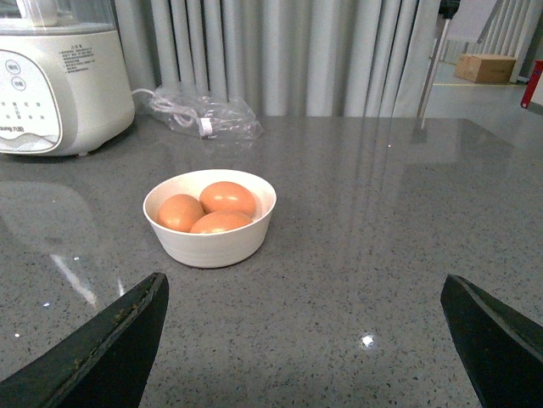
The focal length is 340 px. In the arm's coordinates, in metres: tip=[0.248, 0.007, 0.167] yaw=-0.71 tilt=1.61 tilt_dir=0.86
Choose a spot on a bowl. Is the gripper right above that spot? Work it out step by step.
Bowl: pixel (208, 246)
Going straight down, the gripper lands: below the picture
Offset right in the picture ≈ -0.060 m
Offset up in the picture ≈ 0.146 m
Picture right, in the arm's axes = (cos(yaw), sin(yaw)) = (cos(-0.71), sin(-0.71)) = (0.758, -0.652)
Picture up, in the arm's axes = (-sin(yaw), cos(yaw)) = (0.652, 0.758)
Move = offset right · picture right + offset up · picture up = -0.060 · (0.758, -0.652) + 0.146 · (0.652, 0.758) = (0.050, 0.150) m
Target = tip + move = (0.248, 0.007) + (0.050, 0.150) = (0.298, 0.157) m
Length of the move = √(0.050² + 0.150²) = 0.158 m
Lined up (within 0.02 m)? 0.158 ≥ 0.02, so no
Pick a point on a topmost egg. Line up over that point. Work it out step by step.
Topmost egg: pixel (227, 198)
Going straight down, the gripper lands: below the picture
Offset right in the picture ≈ -0.052 m
Offset up in the picture ≈ 0.217 m
Picture right, in the arm's axes = (cos(yaw), sin(yaw)) = (cos(-0.71), sin(-0.71)) = (0.758, -0.652)
Picture up, in the arm's axes = (-sin(yaw), cos(yaw)) = (0.652, 0.758)
Move = offset right · picture right + offset up · picture up = -0.052 · (0.758, -0.652) + 0.217 · (0.652, 0.758) = (0.102, 0.198) m
Target = tip + move = (0.248, 0.007) + (0.102, 0.198) = (0.350, 0.205) m
Length of the move = √(0.102² + 0.198²) = 0.223 m
Lined up already (within 0.02 m)? 0.223 ≥ 0.02, so no
